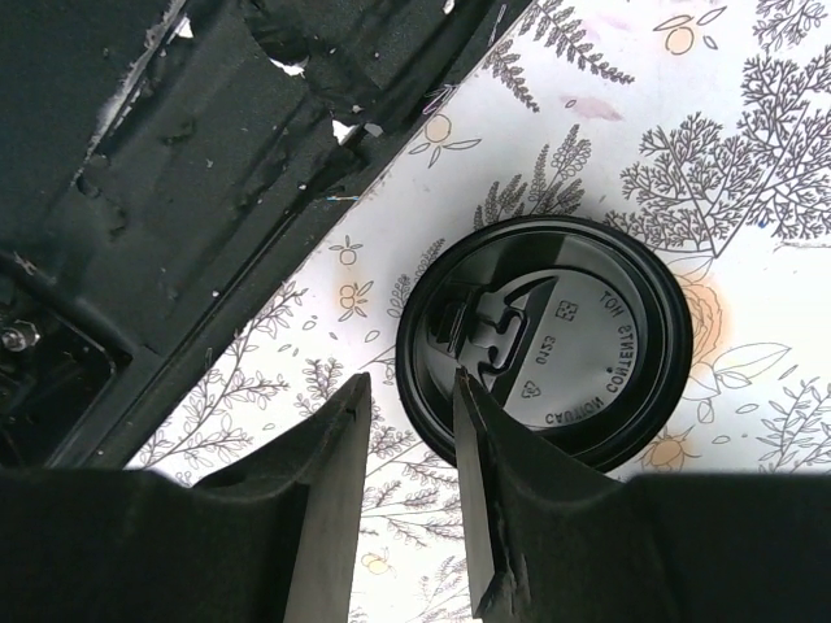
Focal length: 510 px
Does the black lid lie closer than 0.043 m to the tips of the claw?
no

